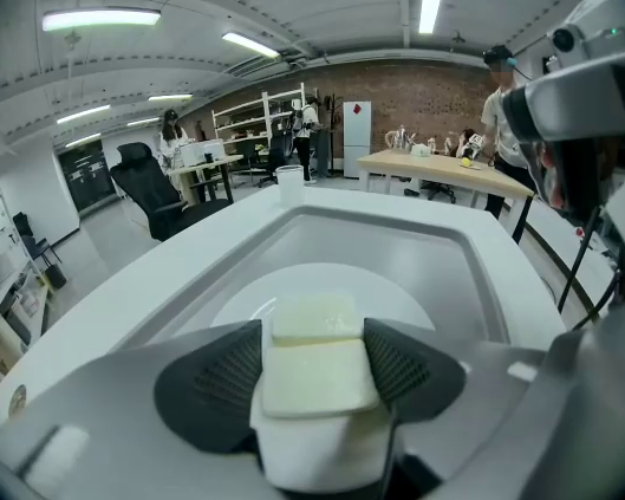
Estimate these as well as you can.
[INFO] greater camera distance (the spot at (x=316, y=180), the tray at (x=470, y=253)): spot at (x=316, y=180)
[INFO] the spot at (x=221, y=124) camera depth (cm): 392.6
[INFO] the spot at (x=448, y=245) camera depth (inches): 6.8
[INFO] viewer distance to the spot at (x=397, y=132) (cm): 111.5
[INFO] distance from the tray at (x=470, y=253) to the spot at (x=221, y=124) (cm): 575.6
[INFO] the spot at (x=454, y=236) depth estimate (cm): 17.9
